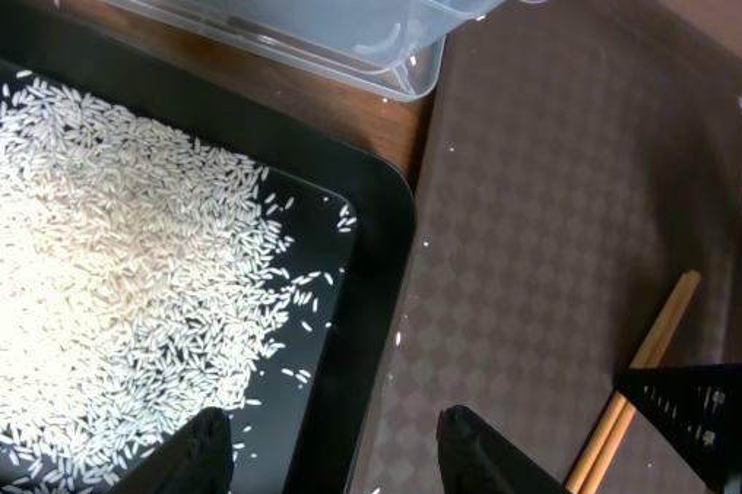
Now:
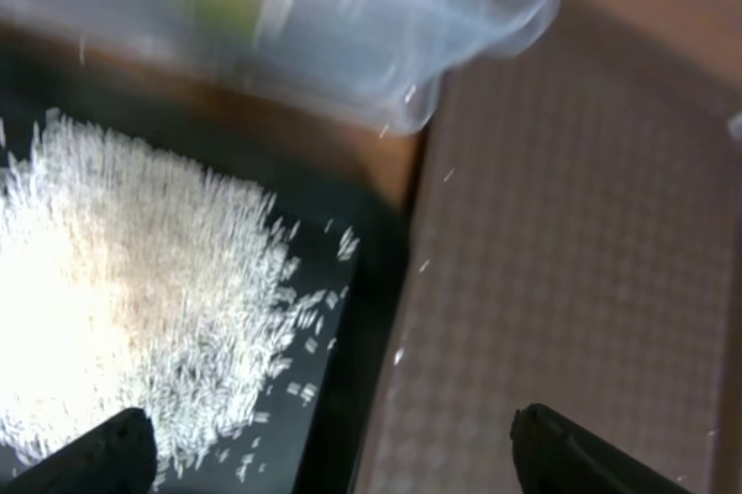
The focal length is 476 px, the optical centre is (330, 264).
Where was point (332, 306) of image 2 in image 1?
[330, 281]
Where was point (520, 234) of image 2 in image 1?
[525, 210]
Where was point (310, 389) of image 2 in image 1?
[306, 370]
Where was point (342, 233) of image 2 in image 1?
[342, 203]
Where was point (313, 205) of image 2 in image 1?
[310, 173]
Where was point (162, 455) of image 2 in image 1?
[149, 439]
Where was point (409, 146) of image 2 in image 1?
[413, 113]
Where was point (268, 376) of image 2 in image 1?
[261, 356]
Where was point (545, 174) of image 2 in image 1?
[551, 148]
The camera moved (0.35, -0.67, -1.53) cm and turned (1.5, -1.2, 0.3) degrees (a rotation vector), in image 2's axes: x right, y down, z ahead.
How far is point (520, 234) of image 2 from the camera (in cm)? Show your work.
Match in image 1: (525, 210)
Lens distortion: small
Without the rotation = (525, 210) rotated by (-1.5, 1.2, -0.3) degrees = (536, 221)
Parallax in x = 536 - 520 = 16 px
Pixels from centre = 536 - 330 = 206 px
Depth = (focal length × move right - pixels from centre × move ahead) / parallax = (476 × 0.35 - 206 × (-1.53)) / 16 = (166.6 - (-315.18)) / 16 = 481.78 / 16 = 30.1 cm
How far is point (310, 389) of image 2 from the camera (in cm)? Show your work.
Match in image 1: (306, 370)
Lens distortion: small
Without the rotation = (306, 370) rotated by (-1.5, 1.2, -0.3) degrees = (316, 383)
Parallax in x = 316 - 310 = 6 px, too small to triangulate
Depth ≈ 24.6 cm
